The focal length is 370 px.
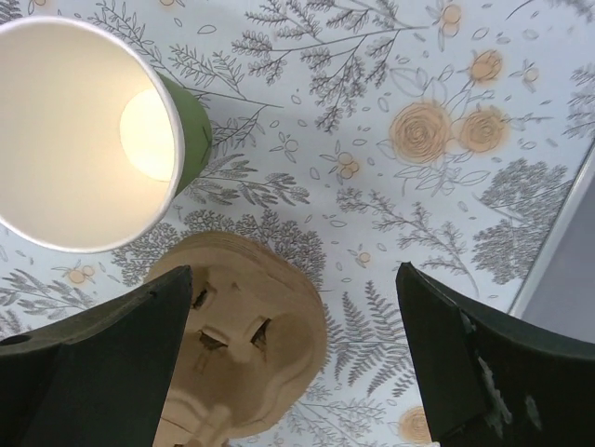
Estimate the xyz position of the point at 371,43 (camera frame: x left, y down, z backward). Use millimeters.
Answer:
(-46, -114, -226)

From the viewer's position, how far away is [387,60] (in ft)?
0.748

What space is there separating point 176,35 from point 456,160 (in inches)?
7.79

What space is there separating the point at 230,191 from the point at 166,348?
147mm

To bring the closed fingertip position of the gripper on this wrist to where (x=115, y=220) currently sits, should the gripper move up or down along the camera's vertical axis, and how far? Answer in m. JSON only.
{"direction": "up", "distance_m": 0.022}

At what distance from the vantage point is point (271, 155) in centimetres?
24.5

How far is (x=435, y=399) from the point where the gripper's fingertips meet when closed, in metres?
0.067

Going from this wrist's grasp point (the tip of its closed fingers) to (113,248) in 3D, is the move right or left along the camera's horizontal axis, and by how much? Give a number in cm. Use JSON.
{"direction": "left", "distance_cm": 7.4}

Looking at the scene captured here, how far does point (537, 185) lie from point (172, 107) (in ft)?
0.789

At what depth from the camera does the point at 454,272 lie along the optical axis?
26.6 cm

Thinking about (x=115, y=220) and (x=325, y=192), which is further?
(x=325, y=192)

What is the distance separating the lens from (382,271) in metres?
0.267

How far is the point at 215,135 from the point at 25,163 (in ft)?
0.386

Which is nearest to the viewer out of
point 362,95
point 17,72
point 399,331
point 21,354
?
point 21,354

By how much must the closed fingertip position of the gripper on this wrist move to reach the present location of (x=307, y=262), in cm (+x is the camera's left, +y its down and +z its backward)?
(-0.8, 0.6, -11.7)

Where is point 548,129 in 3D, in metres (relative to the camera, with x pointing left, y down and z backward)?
(-0.165, -0.064, -0.238)

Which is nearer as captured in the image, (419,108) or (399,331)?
(419,108)

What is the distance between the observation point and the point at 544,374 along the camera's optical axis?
0.061m

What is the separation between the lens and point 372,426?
1.002ft

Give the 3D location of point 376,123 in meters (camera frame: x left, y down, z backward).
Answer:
(-0.052, -0.068, -0.239)

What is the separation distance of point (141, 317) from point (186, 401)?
5.09 inches

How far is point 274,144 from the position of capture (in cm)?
24.4

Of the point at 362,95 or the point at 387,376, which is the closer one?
the point at 362,95

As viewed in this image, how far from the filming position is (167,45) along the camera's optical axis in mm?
228

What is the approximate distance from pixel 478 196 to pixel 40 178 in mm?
252

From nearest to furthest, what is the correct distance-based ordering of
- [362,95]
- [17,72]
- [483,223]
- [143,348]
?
1. [143,348]
2. [17,72]
3. [362,95]
4. [483,223]

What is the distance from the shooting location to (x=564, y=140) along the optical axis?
0.786 feet
